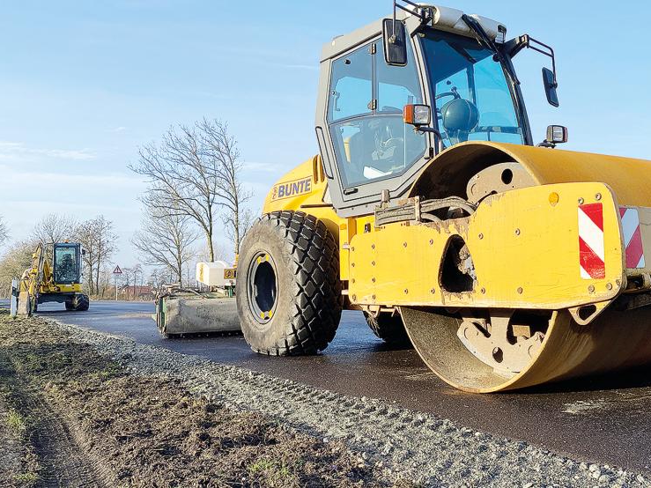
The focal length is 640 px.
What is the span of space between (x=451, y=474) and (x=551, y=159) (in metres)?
1.93

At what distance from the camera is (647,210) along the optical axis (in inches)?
124

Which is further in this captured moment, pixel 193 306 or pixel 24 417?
pixel 193 306

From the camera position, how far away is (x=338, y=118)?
244 inches

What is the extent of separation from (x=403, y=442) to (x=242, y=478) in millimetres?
836

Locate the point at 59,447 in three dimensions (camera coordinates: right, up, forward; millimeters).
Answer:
(-1342, -1031, 3338)

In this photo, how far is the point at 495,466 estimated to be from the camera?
103 inches

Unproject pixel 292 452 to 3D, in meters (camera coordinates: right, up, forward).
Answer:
(-0.15, -0.92, 2.85)

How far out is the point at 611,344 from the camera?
370 centimetres

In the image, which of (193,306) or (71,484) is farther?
(193,306)

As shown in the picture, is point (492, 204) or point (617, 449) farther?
point (492, 204)

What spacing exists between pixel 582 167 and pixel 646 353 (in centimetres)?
127

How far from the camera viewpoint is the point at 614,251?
2.97 m

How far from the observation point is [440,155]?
4.18 meters

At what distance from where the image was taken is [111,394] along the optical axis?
459 cm

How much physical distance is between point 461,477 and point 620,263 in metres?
1.26

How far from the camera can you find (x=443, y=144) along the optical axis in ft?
16.4

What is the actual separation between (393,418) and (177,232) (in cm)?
3563

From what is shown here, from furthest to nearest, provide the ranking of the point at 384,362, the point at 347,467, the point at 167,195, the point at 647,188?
1. the point at 167,195
2. the point at 384,362
3. the point at 647,188
4. the point at 347,467

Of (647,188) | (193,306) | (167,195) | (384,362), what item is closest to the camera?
(647,188)

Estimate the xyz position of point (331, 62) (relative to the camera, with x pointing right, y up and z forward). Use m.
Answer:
(0.06, 1.78, 6.34)

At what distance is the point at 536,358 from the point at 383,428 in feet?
3.09

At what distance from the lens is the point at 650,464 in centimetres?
256
